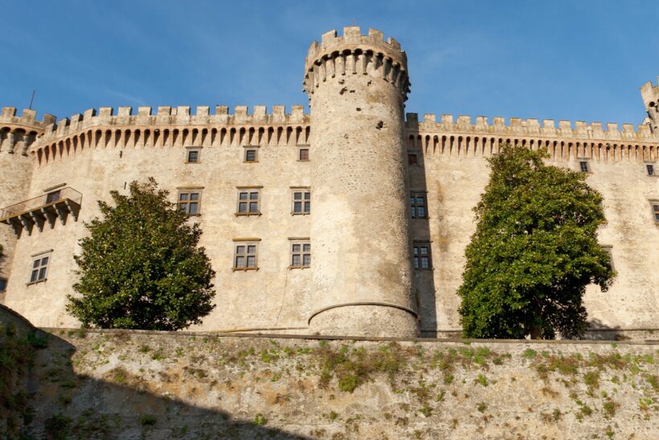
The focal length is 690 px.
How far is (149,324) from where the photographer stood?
26.2m

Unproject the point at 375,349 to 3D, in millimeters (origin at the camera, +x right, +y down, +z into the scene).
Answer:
(1493, 4172, 22287)

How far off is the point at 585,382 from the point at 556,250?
314 inches

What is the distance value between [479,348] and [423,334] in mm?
11430

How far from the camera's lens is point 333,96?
35.2 meters

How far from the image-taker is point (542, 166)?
32425mm

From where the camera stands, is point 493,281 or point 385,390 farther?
point 493,281

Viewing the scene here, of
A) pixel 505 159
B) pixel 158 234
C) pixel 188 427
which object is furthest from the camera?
pixel 505 159

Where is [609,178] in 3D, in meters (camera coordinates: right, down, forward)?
(16.58, -2.49, 40.00)

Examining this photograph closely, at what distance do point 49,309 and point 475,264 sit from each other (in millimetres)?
20971

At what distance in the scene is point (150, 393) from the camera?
20.1m

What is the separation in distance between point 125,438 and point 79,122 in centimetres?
2578

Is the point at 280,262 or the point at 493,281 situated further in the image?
the point at 280,262

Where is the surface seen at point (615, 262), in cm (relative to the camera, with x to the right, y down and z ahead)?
(1563, 234, 3699)

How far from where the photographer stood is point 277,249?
35899 mm

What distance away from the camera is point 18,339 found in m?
19.6

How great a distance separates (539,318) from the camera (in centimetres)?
2918

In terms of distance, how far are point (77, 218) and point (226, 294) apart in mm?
9460

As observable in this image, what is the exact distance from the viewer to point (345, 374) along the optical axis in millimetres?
21269

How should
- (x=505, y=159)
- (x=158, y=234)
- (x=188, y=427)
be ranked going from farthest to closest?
(x=505, y=159), (x=158, y=234), (x=188, y=427)

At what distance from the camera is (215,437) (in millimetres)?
19402

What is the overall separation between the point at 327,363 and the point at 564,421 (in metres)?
7.46

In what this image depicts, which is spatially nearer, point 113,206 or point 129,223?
point 129,223
